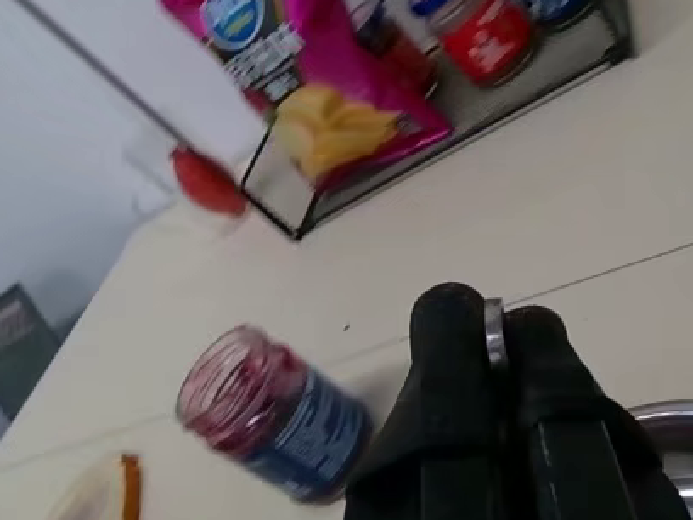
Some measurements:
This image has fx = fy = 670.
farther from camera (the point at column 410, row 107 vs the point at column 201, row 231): point at column 201, row 231
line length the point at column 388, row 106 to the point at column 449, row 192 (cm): 8.6
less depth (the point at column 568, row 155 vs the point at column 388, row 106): point at column 568, row 155
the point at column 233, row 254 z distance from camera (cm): 65.5
